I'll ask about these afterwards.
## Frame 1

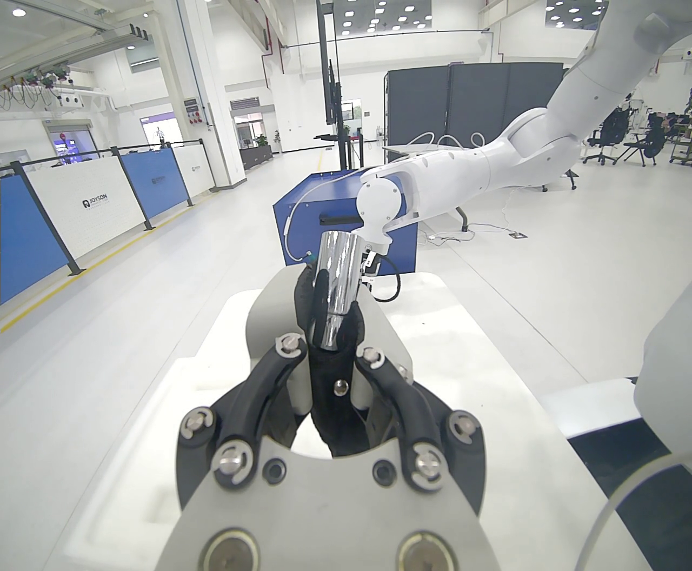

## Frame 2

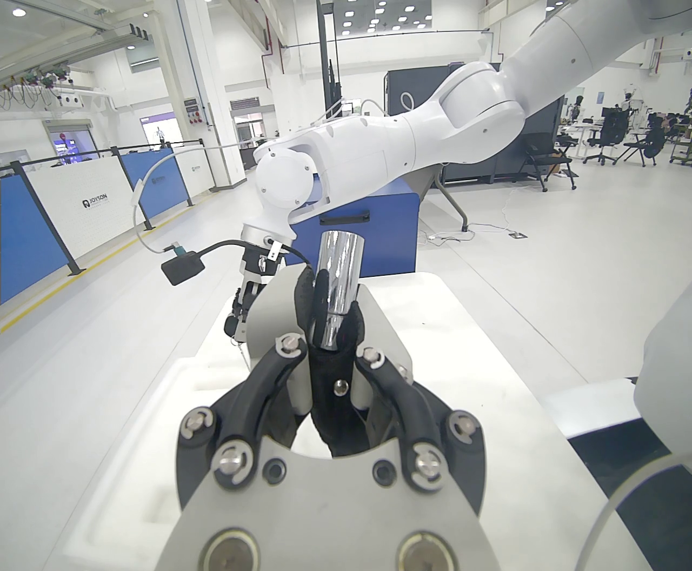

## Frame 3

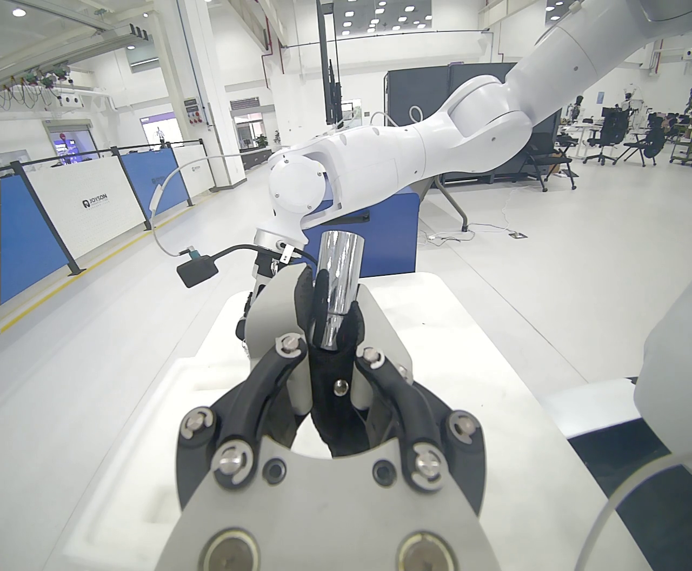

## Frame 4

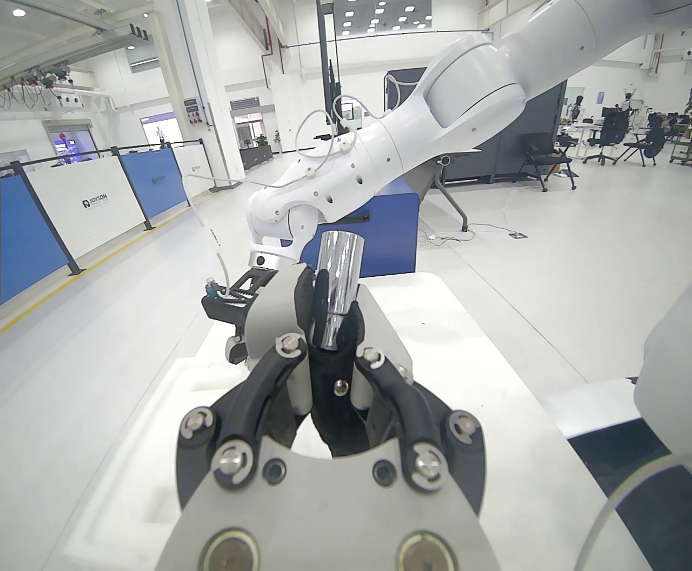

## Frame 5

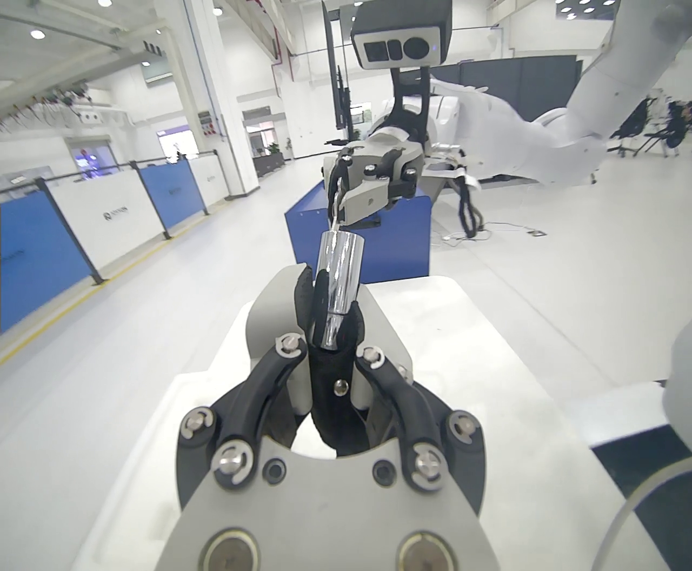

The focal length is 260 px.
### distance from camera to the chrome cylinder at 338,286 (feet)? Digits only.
0.4

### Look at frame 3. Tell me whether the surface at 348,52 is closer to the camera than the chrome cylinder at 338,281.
Nope.

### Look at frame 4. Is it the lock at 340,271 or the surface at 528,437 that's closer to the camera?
lock at 340,271

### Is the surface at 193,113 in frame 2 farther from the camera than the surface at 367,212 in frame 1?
Yep.

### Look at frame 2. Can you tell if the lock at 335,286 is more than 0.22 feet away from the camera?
Yep.

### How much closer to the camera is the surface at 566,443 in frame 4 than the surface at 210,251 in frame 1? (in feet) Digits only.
8.2

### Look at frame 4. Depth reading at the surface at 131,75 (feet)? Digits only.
16.0

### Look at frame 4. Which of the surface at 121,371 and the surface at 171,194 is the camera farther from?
surface at 171,194

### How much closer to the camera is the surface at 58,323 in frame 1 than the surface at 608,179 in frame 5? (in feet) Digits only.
4.6

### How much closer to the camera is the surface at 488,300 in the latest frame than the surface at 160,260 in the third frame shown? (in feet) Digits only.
3.9

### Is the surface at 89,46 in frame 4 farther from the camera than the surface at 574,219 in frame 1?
Yep.

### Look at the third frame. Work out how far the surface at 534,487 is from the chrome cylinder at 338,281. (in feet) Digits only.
1.2

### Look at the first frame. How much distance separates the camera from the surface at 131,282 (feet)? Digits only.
7.8

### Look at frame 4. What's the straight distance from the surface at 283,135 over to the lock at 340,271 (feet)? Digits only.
24.9

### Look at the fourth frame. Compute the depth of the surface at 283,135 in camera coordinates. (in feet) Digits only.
21.3

